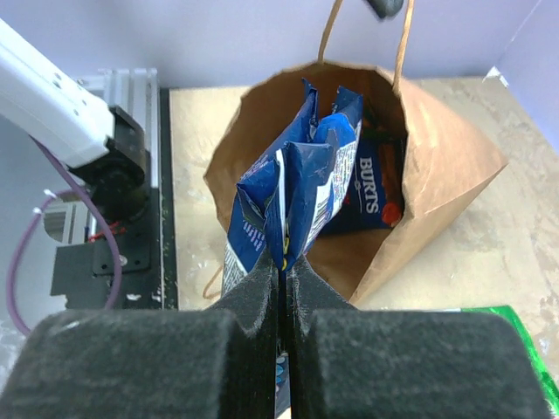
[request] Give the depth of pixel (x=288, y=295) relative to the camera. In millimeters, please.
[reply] 91
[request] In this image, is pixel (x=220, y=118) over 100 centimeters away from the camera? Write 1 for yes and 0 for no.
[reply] 0
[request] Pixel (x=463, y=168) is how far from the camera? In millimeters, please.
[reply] 319
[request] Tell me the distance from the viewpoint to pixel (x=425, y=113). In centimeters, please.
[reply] 26.8
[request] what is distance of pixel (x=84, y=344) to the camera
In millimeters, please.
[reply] 32
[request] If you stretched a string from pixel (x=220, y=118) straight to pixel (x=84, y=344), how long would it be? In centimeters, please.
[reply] 60.1
